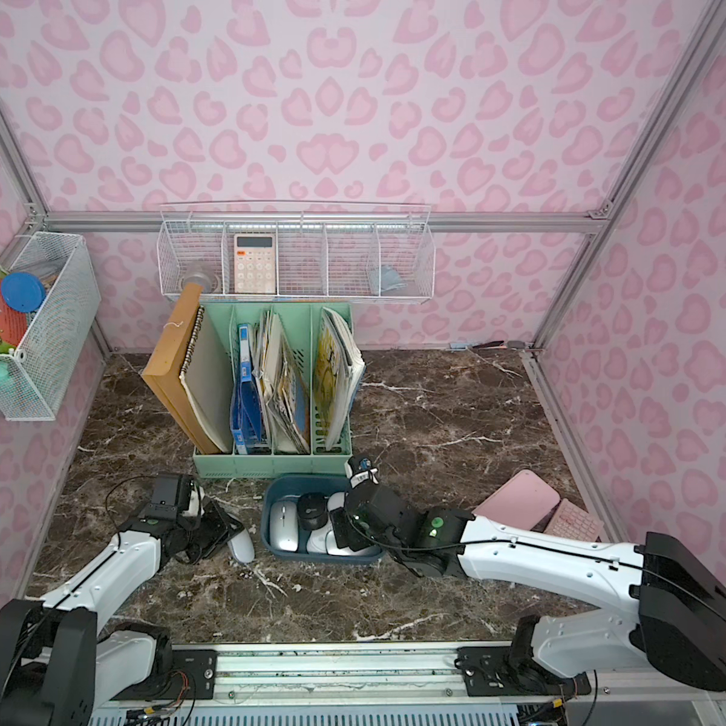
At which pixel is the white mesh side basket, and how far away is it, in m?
(34, 389), 0.757 m
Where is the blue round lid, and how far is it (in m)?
(25, 293), 0.760 m
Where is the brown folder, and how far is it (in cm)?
(161, 373), 73.7 cm
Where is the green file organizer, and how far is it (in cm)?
(293, 398), 93.7 cm
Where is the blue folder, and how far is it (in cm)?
(247, 417), 95.2 cm
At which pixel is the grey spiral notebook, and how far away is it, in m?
(207, 391), 0.858 m
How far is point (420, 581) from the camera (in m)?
0.848
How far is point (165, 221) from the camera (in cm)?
93.3
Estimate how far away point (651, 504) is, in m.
0.895
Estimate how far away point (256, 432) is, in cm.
100.4
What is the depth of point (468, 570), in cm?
55.1
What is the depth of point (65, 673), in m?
0.409
